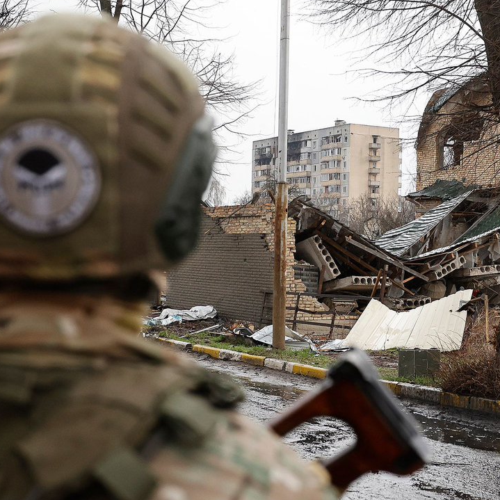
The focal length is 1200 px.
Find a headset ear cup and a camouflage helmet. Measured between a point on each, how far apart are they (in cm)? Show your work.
Headset ear cup: pixel (186, 193), depth ≈ 104.7 cm
Camouflage helmet: pixel (66, 154), depth ≈ 103.3 cm
Offset across the image ≈ 10.8 cm
Depth offset = 104.7 − 103.3 = 1.4 cm
Straight-line distance = √(offset across the image² + depth offset²) = √(10.8² + 1.4²) = 10.9 cm
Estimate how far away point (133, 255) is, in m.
1.043
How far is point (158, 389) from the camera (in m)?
1.030
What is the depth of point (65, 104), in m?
1.034
